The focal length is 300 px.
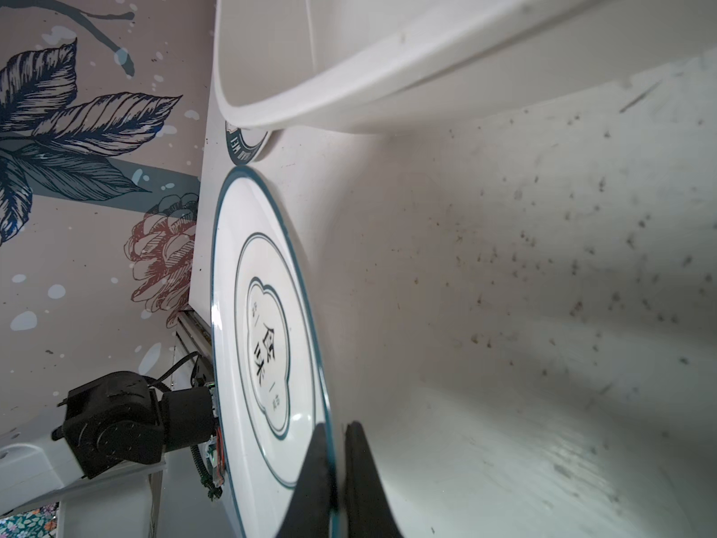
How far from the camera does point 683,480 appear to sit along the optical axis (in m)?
0.099

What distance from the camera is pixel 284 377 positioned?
146 millimetres

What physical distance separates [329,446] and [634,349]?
0.345ft

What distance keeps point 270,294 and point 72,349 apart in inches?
24.29

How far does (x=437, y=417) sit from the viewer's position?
161 mm

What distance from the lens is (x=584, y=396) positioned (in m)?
0.117

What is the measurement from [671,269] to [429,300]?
0.296ft

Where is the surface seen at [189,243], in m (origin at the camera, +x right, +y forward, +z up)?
(-0.363, 0.622, 0.051)

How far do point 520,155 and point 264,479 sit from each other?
200mm

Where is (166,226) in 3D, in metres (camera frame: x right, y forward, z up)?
(-0.393, 0.590, 0.082)

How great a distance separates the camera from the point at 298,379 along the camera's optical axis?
13.2 cm

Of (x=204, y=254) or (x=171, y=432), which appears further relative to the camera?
(x=204, y=254)

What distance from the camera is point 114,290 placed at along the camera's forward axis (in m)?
0.549

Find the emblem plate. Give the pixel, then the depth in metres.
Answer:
(273, 335), 0.155 metres

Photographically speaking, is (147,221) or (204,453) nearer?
(204,453)

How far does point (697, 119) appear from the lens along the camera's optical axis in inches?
3.87

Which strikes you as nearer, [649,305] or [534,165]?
[649,305]

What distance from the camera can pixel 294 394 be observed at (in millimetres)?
136
